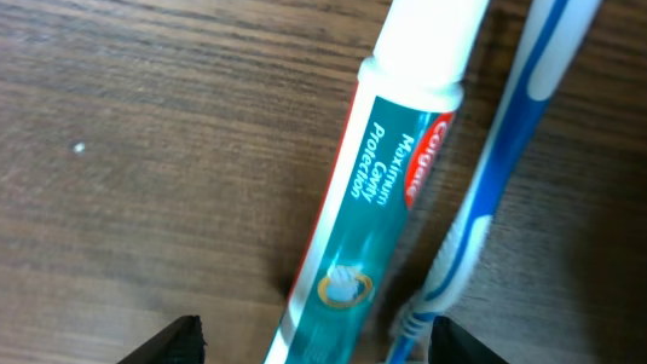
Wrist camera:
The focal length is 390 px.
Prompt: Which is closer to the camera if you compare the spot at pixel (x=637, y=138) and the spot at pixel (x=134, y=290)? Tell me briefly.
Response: The spot at pixel (x=637, y=138), by the look of it.

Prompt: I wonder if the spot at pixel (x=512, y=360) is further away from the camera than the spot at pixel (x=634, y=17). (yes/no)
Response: yes

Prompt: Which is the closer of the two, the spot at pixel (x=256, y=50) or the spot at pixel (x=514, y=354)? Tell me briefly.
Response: The spot at pixel (x=256, y=50), by the look of it.

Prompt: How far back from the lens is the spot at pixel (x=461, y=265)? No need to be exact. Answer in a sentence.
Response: It's roughly 4 inches from the lens.

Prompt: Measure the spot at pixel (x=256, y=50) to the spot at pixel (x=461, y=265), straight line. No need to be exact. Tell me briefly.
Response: 3 inches or so.

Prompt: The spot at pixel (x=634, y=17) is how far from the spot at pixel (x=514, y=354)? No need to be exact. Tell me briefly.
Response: Looks like 5 inches.

